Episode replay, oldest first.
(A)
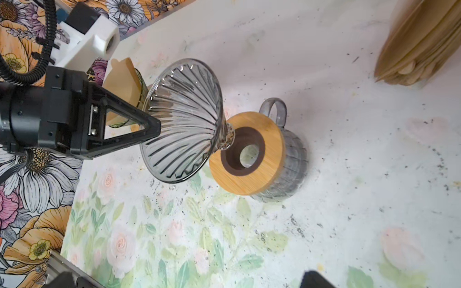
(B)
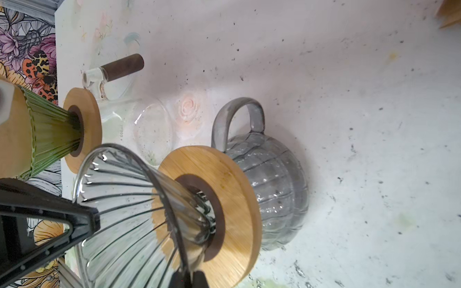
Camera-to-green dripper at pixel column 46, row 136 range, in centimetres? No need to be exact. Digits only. 20
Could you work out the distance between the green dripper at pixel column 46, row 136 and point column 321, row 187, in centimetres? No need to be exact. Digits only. 27
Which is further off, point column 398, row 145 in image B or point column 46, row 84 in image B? point column 46, row 84 in image B
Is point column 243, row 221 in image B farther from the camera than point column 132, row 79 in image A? no
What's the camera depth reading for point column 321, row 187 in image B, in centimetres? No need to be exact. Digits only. 23
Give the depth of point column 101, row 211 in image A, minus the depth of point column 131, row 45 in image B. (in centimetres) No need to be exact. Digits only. 19
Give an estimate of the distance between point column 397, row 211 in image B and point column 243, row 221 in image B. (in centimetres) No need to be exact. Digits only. 13
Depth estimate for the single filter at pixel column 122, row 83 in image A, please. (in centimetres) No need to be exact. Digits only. 33
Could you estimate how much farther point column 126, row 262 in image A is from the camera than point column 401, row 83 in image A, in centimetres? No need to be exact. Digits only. 15
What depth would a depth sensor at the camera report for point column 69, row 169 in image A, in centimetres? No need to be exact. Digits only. 72
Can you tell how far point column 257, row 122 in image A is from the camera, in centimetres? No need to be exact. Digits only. 30
